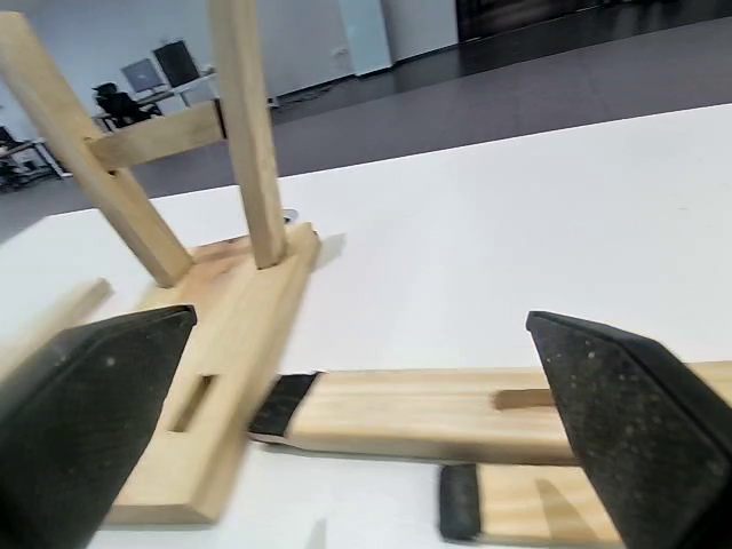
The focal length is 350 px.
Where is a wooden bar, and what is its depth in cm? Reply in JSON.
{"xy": [235, 33], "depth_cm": 20.5}
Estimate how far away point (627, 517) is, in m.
0.064
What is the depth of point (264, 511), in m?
0.150
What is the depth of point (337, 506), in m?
0.145
